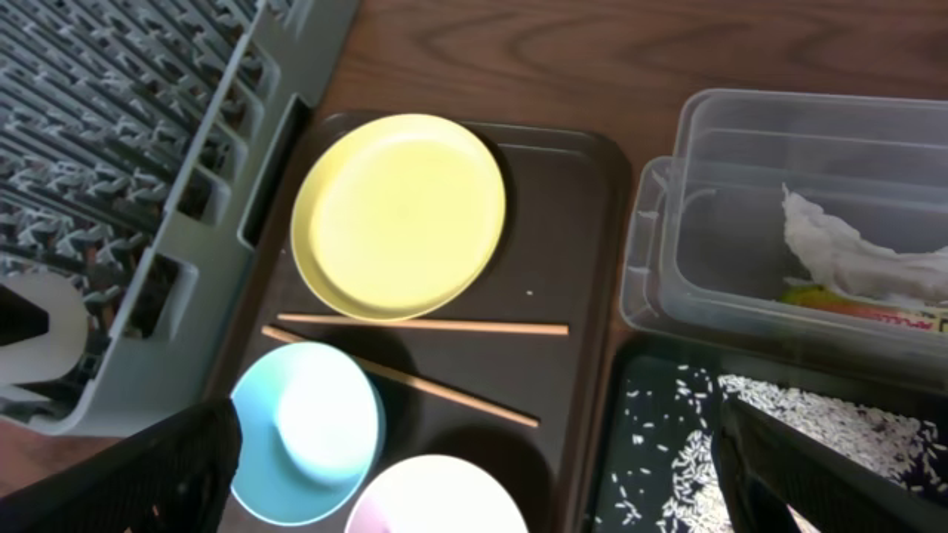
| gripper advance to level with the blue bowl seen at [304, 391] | 8.9 inches |
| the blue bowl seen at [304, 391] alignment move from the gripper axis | 5.1 inches to the left, then 6.9 inches down |
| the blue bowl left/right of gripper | Left |
